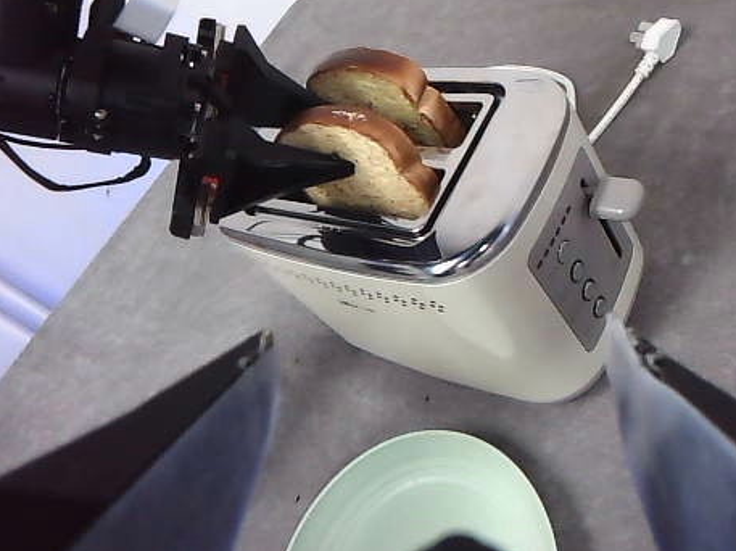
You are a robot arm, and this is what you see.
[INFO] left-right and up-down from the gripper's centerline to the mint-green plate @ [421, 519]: 2 centimeters to the left; 30 centimeters down
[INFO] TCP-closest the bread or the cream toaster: The cream toaster
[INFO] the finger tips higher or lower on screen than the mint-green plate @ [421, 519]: Higher
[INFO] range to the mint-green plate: 49 centimeters
